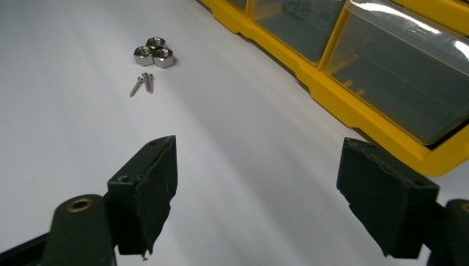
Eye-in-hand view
Q1. What does the nut at (163, 58) measure across?
A) 4.6 centimetres
B) 2.2 centimetres
A1. B

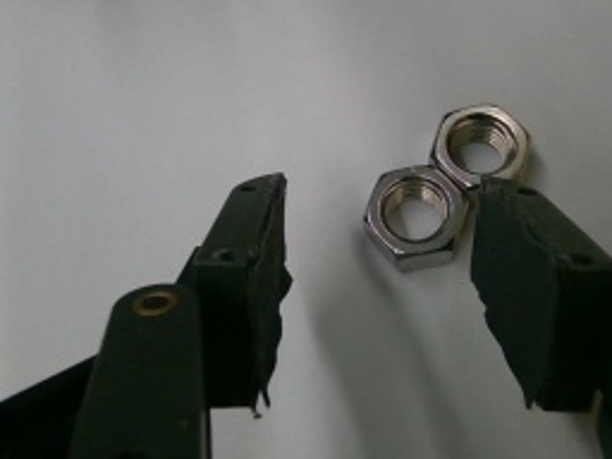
Q2. What does the small steel hex nut at (417, 182) measure across?
A2. 2.0 centimetres

